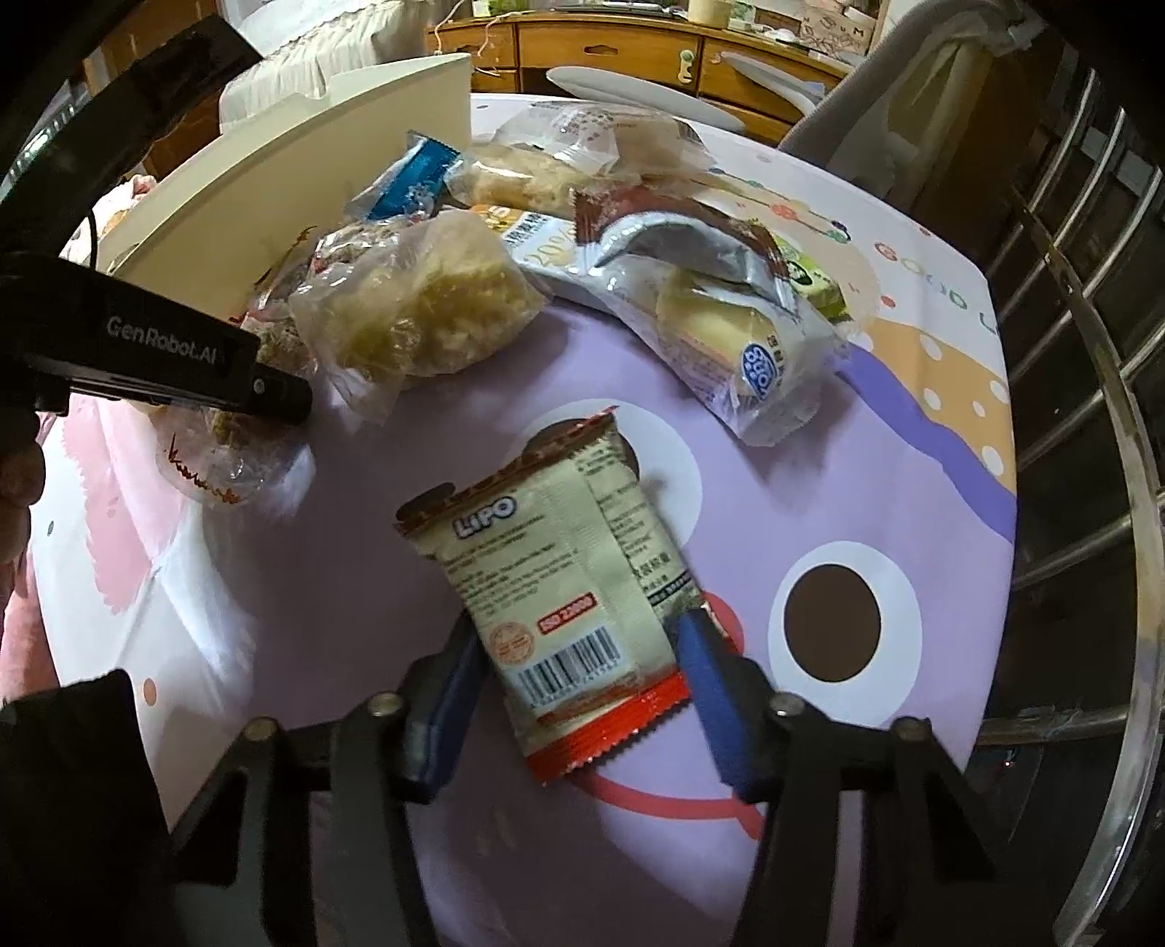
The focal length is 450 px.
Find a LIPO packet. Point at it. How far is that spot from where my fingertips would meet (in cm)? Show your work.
Where the fingertips would meet: at (588, 624), depth ≈ 12.9 cm
LIPO packet: at (568, 573), depth ≈ 11.5 cm
Ahead = object depth - fingertip depth = 11.5 - 12.9 = -1.4 cm
Right of the fingertips ≈ -0.5 cm
Down from the fingertips ≈ -1.8 cm
Straight-line distance = √(ahead² + right² + down²) = √((-1.4)² + (-0.5)² + (-1.8)²) = 2.3 cm
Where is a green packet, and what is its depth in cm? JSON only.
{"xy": [815, 284], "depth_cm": 16.8}
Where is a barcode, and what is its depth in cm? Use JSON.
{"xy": [592, 655], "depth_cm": 11.1}
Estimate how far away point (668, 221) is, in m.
0.11
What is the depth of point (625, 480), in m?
0.12
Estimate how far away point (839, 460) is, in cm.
15.1
